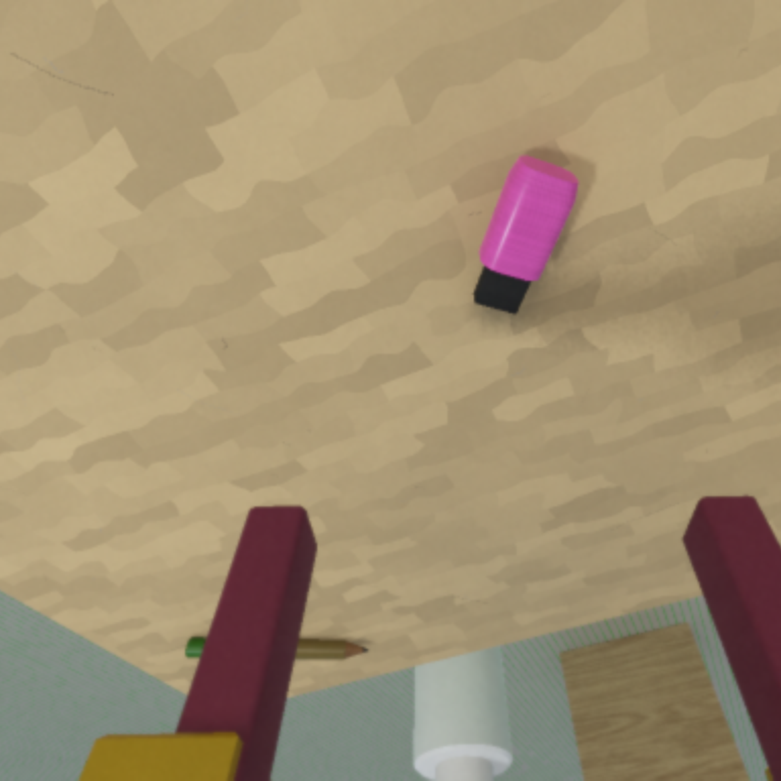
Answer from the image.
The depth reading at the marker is 37.5cm.
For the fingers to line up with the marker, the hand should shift 11.1cm to the left.
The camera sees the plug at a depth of 18.6cm.
